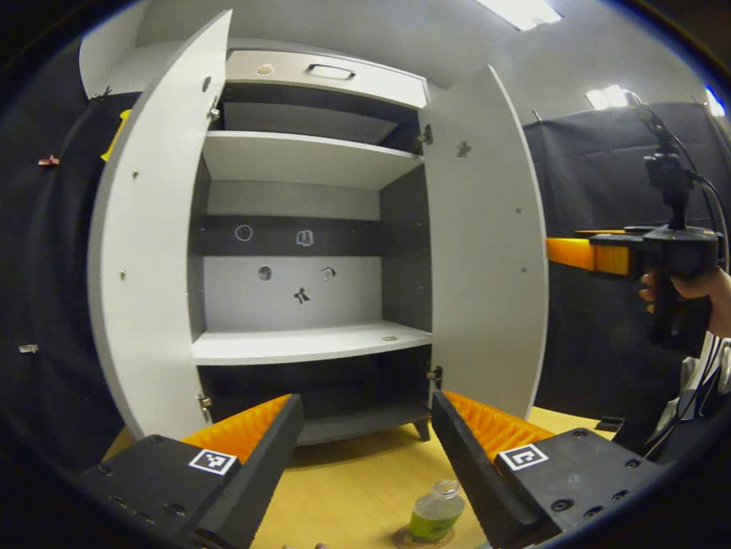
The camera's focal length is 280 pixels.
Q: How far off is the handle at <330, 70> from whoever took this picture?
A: 18.1 in.
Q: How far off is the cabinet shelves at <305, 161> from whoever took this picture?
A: 22.4 in.
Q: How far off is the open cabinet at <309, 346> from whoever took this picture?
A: 20.2 in.
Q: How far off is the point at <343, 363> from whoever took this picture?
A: 29.1 in.
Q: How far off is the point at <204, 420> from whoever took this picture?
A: 12.7 in.
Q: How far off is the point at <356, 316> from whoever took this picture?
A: 30.8 in.
